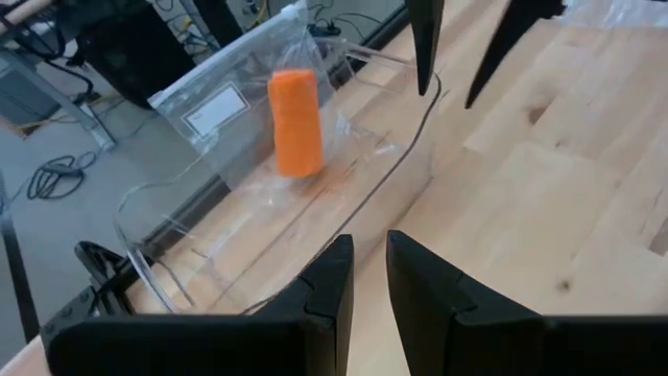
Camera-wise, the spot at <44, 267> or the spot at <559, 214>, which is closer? the spot at <559, 214>
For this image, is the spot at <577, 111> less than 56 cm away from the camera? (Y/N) Y
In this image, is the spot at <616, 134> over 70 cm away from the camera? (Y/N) N
